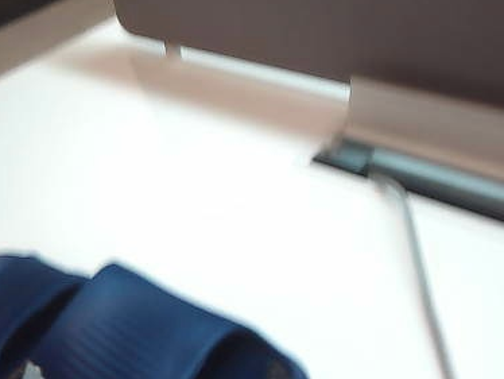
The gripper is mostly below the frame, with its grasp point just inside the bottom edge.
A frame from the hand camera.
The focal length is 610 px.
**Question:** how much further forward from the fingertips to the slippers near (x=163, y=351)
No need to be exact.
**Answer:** 17 centimeters.

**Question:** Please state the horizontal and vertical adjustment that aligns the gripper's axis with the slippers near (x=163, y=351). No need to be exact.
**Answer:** Left by 2 centimeters, down by 21 centimeters.

